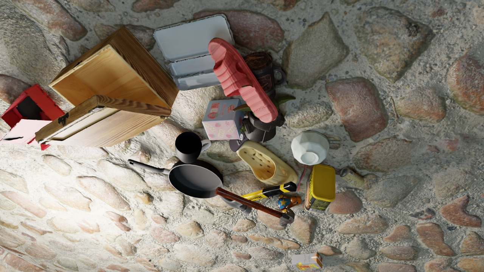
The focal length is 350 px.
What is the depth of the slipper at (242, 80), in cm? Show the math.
Opposite edges: (211, 40), (266, 123)
Physical span across the view ≈ 24.3 cm
Span in pixels = √((266 − 211)² + (123 − 40)²) = 100 px
Distance from the camera = focal length × physical span ÷ span in pixels = 350 × 24.3 ÷ 100 = 85.0 cm
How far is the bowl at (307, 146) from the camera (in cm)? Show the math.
Opposite edges: (290, 147), (329, 147)
Physical span across the view ≈ 11.7 cm
Span in pixels = 329 − 290 = 39 px
Distance from the camera = focal length × physical span ÷ span in pixels = 350 × 11.7 ÷ 39 = 105.0 cm
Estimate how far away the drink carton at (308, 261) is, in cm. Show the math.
Opposite edges: (291, 263), (321, 260)
Physical span across the view ≈ 13.8 cm
Span in pixels = √((321 − 291)² + (263 − 260)²) = 30 px
Distance from the camera = focal length × physical span ÷ span in pixels = 350 × 13.8 ÷ 30 = 161.0 cm
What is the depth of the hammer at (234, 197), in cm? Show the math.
Opposite edges: (215, 193), (294, 218)
Physical span across the view ≈ 28.7 cm
Span in pixels = √((294 − 215)² + (218 − 193)²) = 83 px
Distance from the camera = focal length × physical span ÷ span in pixels = 350 × 28.7 ÷ 83 = 121.0 cm
